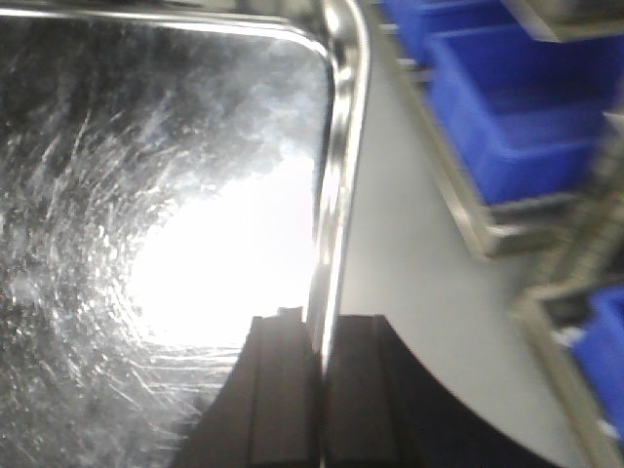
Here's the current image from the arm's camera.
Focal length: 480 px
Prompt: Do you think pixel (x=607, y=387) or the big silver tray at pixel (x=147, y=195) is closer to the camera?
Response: big silver tray at pixel (x=147, y=195)

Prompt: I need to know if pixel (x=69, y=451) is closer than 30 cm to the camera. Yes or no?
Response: yes

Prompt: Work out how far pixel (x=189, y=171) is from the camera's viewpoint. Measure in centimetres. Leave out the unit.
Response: 17

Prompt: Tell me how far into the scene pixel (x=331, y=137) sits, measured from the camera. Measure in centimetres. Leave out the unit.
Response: 17

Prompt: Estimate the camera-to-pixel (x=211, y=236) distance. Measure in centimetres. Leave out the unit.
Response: 16

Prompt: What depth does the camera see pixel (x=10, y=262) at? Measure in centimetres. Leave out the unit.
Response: 17

